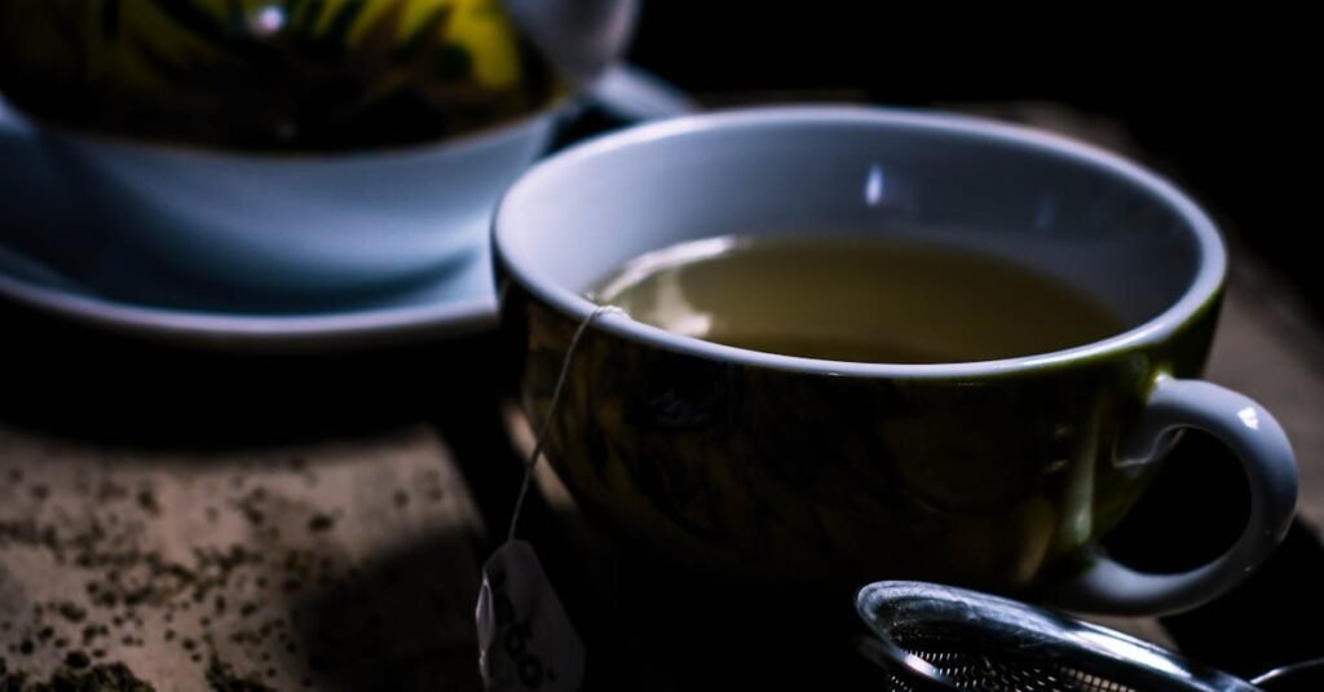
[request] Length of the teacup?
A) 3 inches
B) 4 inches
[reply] B)
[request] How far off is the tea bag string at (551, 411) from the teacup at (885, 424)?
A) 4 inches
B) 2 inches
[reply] B)
